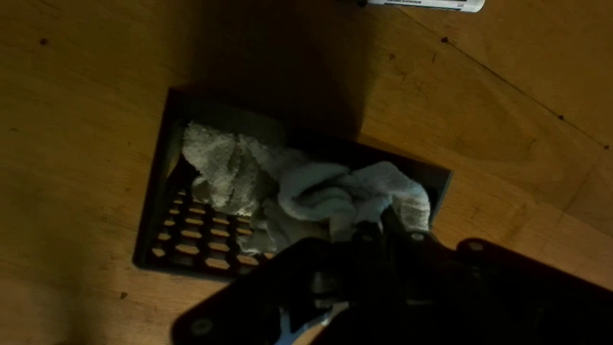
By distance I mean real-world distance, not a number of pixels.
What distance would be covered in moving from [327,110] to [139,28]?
148 mm

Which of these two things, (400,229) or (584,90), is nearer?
(400,229)

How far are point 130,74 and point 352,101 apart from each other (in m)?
0.168

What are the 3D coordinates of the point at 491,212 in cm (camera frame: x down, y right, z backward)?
(3.7, 18.0, -34.5)

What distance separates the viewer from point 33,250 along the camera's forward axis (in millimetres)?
269

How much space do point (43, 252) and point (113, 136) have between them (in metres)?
0.108

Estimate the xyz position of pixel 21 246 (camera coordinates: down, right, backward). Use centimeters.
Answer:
(5.4, -21.8, -26.7)

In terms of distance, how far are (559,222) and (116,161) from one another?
42.2 centimetres

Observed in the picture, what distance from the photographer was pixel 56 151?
255mm

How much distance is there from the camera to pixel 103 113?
10.01 inches

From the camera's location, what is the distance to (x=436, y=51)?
0.291 m

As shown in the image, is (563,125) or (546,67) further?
(563,125)

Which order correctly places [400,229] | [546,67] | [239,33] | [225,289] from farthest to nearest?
[546,67] > [239,33] > [400,229] > [225,289]

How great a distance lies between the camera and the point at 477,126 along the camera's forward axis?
1.041 ft

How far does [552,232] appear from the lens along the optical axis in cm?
36.8

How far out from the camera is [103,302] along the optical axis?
0.291m

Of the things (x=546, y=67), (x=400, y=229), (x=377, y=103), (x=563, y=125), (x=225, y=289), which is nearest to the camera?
(x=225, y=289)

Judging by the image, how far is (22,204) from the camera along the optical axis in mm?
259

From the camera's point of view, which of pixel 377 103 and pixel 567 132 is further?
pixel 567 132

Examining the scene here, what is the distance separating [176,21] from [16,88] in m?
0.118

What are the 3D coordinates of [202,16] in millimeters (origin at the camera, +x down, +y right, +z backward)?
(-113, -75, -250)

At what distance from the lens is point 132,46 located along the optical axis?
9.71 inches

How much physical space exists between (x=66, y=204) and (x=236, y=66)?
0.165m
